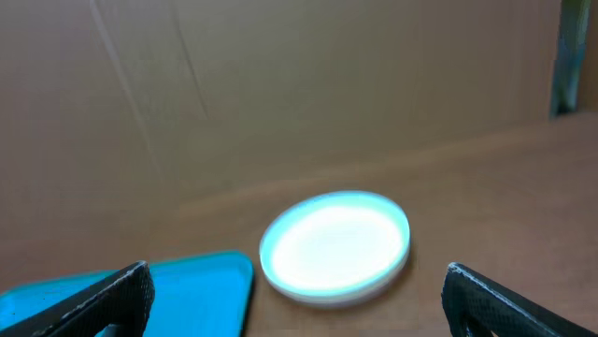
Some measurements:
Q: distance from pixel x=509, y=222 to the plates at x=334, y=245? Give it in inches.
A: Looks like 8.4 inches.
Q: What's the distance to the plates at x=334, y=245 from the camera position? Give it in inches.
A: Its depth is about 15.5 inches.
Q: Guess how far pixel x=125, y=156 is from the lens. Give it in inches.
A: The depth is 25.2 inches.
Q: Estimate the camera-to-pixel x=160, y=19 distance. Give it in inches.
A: It's about 21.3 inches away.
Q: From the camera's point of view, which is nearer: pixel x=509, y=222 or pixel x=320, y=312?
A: Pixel x=320, y=312, I think.
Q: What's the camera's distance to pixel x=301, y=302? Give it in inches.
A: I'd say 12.9 inches.
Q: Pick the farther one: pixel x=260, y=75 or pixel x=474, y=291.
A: My answer is pixel x=260, y=75.
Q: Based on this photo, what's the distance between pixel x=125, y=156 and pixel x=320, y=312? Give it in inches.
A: It's about 21.0 inches.
